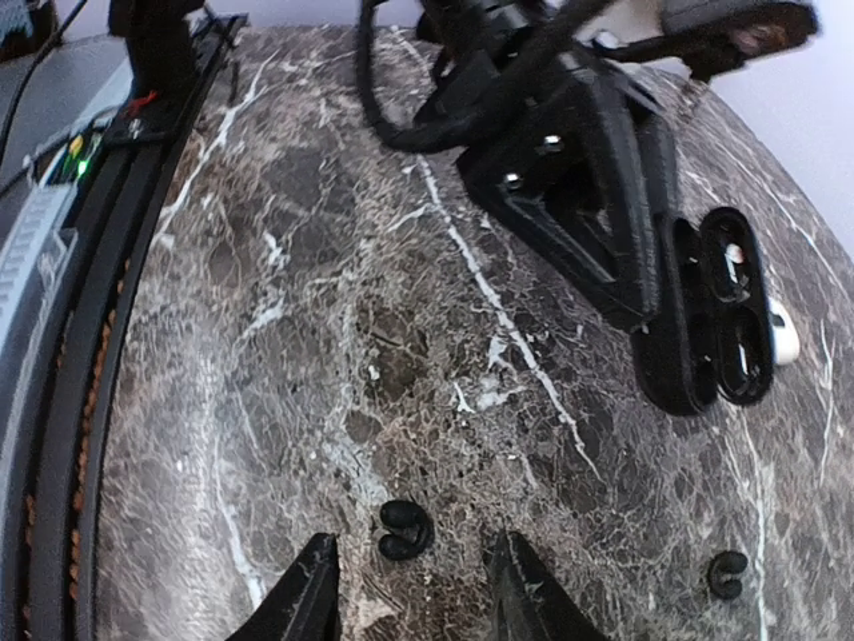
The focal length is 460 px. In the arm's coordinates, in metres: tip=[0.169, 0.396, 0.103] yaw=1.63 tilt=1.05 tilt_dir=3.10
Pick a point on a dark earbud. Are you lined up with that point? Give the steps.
Dark earbud: at (404, 520)
Going straight down, the gripper lands at: (380, 574)
Gap right in the image ~ 0.009 m
Gap up in the image ~ 0.022 m
Image right, in the arm's axes = (cos(yaw), sin(yaw)) = (cos(1.63), sin(1.63)) = (-0.059, 0.998)
Image up, in the arm's axes = (-sin(yaw), cos(yaw)) = (-0.998, -0.059)
Move = gap right * image right + gap up * image up = 0.009 * (-0.059, 0.998) + 0.022 * (-0.998, -0.059) = (-0.022, 0.008) m
Goal = tip + move = (0.169, 0.396) + (-0.022, 0.008) = (0.147, 0.404) m
Length of the move = sqrt((-0.022)**2 + 0.008**2) = 0.023 m
Lined up (within 0.02 m)? 0.023 >= 0.02, so no
